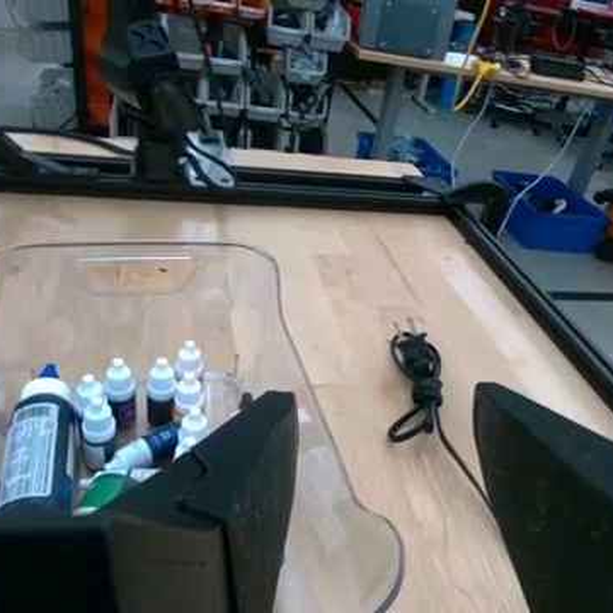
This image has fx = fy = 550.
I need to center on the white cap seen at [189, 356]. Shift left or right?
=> left
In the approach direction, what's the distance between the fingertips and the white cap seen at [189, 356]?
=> 22.5 centimetres
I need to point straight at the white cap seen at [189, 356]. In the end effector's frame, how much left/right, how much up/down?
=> left: 10.3 centimetres; down: 9.5 centimetres
